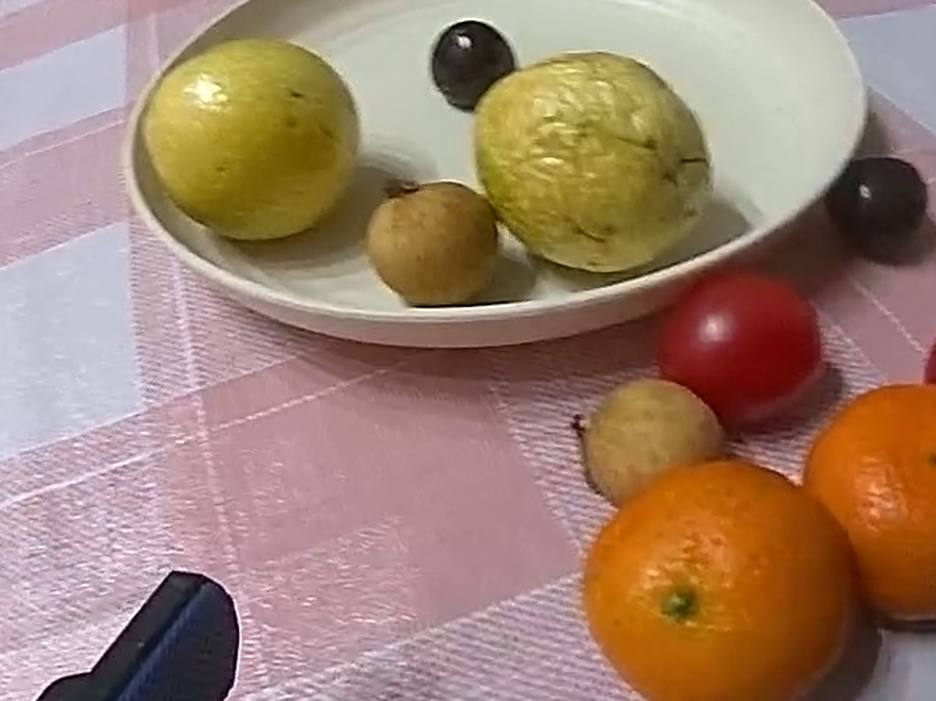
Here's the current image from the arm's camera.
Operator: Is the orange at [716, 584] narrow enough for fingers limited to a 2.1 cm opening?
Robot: No.
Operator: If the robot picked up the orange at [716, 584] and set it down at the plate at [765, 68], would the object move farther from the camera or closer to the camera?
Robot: Farther.
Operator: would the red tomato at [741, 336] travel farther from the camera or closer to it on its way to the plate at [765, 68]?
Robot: Farther.
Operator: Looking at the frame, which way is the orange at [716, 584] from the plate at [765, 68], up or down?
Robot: Down.
